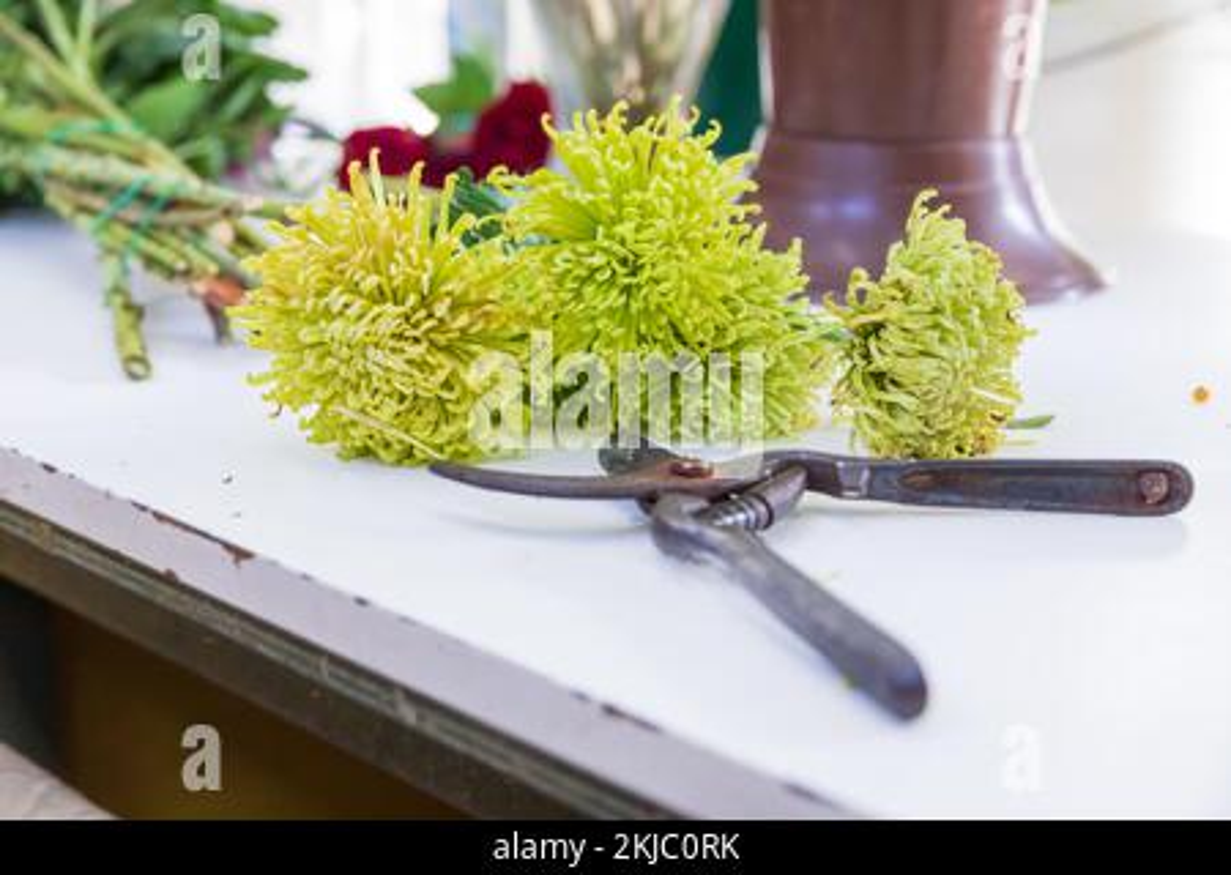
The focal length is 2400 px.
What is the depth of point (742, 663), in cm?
62.0
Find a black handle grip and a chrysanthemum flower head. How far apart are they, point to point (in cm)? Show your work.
Black handle grip: at (1035, 485), depth ≈ 70.1 cm
Chrysanthemum flower head: at (663, 258), depth ≈ 72.1 cm
Gap in the image plane ≈ 12.8 cm
Depth gap = 72.1 − 70.1 = 2.0 cm
Distance = √(gap in the image plane² + depth gap²) = √(12.8² + 2.0²) = 13.0 cm
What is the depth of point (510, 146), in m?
1.07
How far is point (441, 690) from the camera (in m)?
0.64
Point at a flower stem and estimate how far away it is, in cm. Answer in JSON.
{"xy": [127, 321], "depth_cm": 91.3}
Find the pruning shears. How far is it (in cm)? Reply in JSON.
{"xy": [778, 490], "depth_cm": 68.6}
